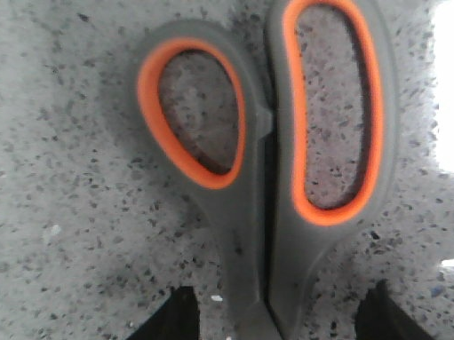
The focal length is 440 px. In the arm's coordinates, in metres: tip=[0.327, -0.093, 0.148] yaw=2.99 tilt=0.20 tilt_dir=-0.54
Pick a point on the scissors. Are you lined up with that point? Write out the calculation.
Scissors: at (268, 271)
Spot straight below the gripper: (289, 285)
Offset right in the image ~ -0.008 m
Offset up in the image ~ 0.003 m
Image right, in the arm's axes = (cos(yaw), sin(yaw)) = (cos(2.99), sin(2.99)) = (-0.989, 0.151)
Image up, in the arm's axes = (-sin(yaw), cos(yaw)) = (-0.151, -0.989)
Move = offset right * image right + offset up * image up = -0.008 * (-0.989, 0.151) + 0.003 * (-0.151, -0.989) = (0.007, -0.004) m
Goal = tip + move = (0.327, -0.093) + (0.007, -0.004) = (0.334, -0.097) m
Distance to move = sqrt(0.007**2 + (-0.004)**2) = 0.008 m
Lined up (within 0.02 m)? 0.008 < 0.02, so yes
